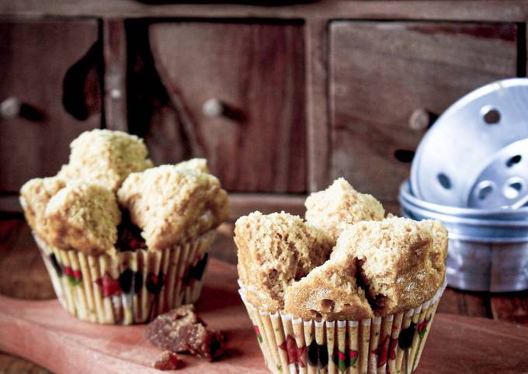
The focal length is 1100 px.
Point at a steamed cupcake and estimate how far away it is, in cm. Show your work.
Location: (124, 229)
Edges: (20, 192), (206, 258)
Size in pixels = √((206 - 20)² + (258 - 192)²) = 197 px
Physical size ≈ 6.9 cm
Depth = focal length × physical size / size in pixels = 1100 × 6.9 / 197 = 38.5 cm
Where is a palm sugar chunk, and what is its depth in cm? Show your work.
Location: (185, 334)
Edges: (148, 323), (224, 346)
Size in pixels = √((224 - 148)² + (346 - 323)²) = 79 px
Physical size ≈ 2.6 cm
Depth = focal length × physical size / size in pixels = 1100 × 2.6 / 79 = 36.2 cm
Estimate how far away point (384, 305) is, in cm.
32.5
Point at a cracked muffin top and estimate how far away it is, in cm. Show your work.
Location: (344, 268)
Edges: (238, 270), (443, 261)
Size in pixels = √((443 - 238)² + (270 - 261)²) = 205 px
Physical size ≈ 6.0 cm
Depth = focal length × physical size / size in pixels = 1100 × 6.0 / 205 = 32.2 cm
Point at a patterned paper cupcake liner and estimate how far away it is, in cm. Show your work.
Location: (126, 281)
Edges: (53, 285), (203, 273)
Size in pixels = √((203 - 53)² + (285 - 273)²) = 150 px
Physical size ≈ 5.3 cm
Depth = focal length × physical size / size in pixels = 1100 × 5.3 / 150 = 38.9 cm
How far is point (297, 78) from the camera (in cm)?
50.6
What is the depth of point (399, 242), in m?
0.318
